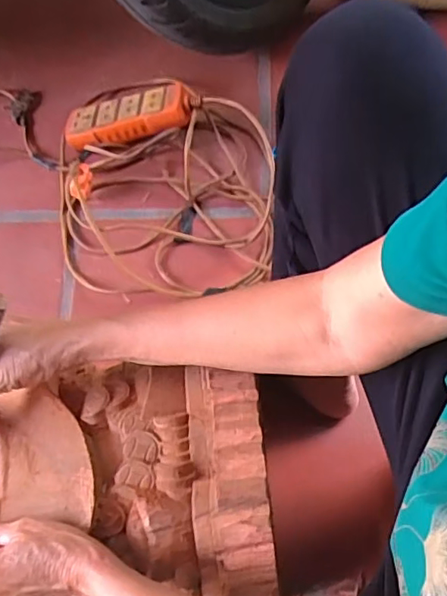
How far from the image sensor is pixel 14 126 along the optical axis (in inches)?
35.18

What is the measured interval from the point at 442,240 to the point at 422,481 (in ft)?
0.503

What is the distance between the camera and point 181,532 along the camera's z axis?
449 millimetres

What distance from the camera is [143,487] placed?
1.535 feet

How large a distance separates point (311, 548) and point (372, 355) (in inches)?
13.64

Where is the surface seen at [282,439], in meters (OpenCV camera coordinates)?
(0.074, 0.176, 0.663)

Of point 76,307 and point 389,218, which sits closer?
point 389,218

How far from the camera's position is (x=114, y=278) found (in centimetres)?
77.0

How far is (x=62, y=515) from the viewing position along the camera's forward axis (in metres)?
0.464

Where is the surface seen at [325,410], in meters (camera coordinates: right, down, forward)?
(0.128, 0.141, 0.668)

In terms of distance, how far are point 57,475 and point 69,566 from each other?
86 mm

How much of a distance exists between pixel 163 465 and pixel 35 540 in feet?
0.386

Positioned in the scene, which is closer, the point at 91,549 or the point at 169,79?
the point at 91,549

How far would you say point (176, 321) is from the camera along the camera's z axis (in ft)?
1.431

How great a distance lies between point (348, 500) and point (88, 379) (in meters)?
0.337

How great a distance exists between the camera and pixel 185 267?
2.625 ft

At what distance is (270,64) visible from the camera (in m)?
0.924

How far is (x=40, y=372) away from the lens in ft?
1.497

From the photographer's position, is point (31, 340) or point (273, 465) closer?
point (31, 340)

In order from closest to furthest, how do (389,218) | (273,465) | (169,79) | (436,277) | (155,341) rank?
(436,277)
(389,218)
(155,341)
(273,465)
(169,79)

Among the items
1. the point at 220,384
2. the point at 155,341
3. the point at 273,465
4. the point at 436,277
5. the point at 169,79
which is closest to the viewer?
the point at 436,277

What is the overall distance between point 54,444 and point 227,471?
16.5 cm

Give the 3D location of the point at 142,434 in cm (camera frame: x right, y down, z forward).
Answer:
(-7.3, 12.3, 48.5)
